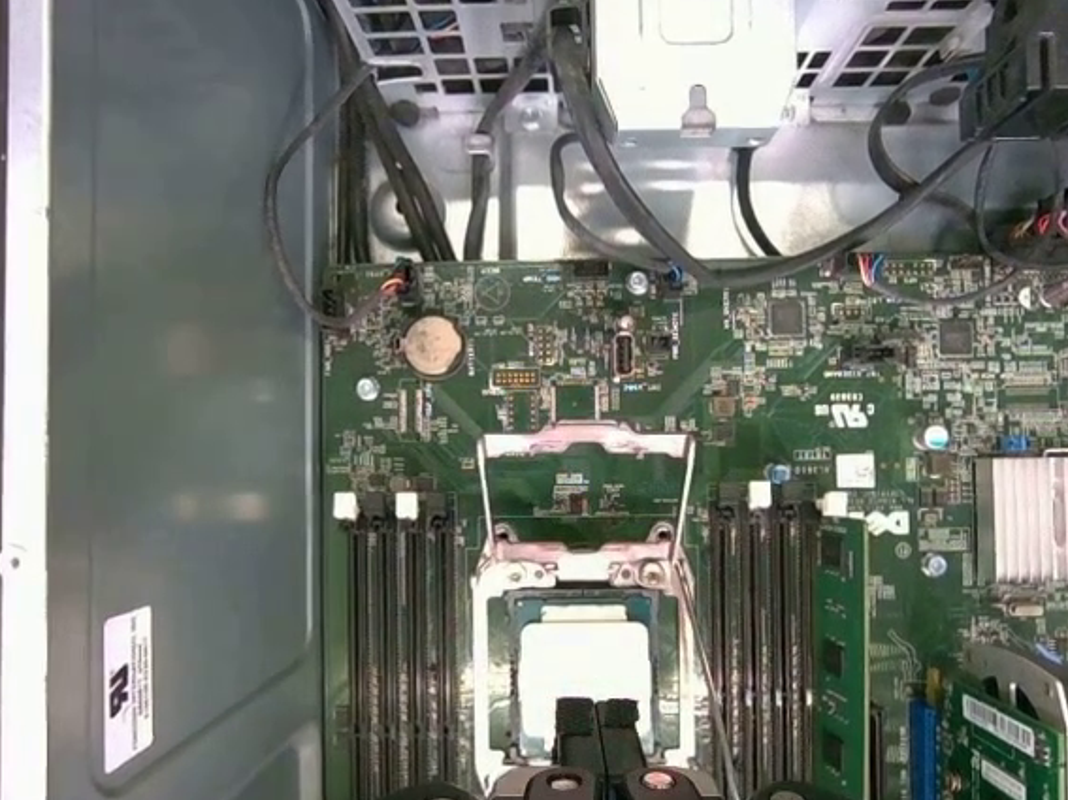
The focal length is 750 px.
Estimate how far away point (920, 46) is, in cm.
23.9
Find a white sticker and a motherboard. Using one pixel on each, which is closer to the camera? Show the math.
White sticker: pixel (130, 631), depth ≈ 15.1 cm
Motherboard: pixel (816, 518), depth ≈ 24.7 cm
Depths: 15.1 < 24.7
Closer to the camera: white sticker
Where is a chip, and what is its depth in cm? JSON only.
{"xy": [788, 313], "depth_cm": 25.8}
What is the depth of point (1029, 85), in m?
0.18
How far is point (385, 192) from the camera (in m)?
0.28
